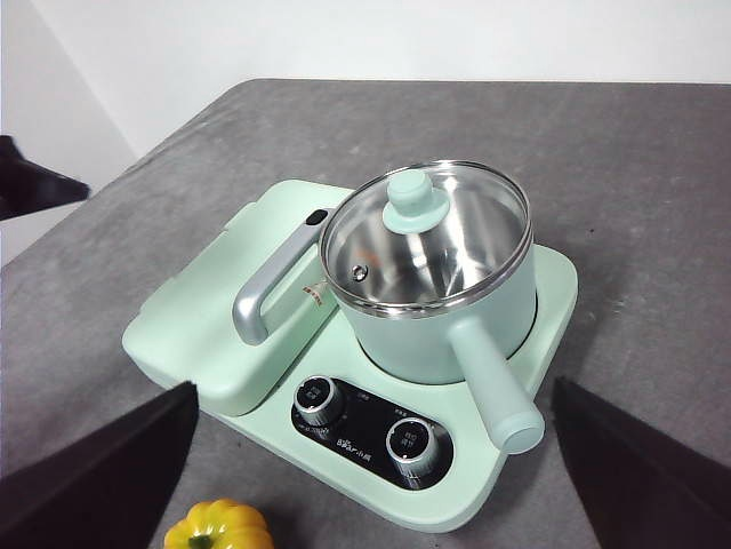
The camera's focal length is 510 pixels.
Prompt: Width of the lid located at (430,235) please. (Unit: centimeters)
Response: 10.5cm

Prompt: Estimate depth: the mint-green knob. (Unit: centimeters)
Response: 35.4cm

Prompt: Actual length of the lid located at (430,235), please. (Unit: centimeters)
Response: 15.5cm

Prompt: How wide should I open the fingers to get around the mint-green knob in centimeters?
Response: 4.4cm

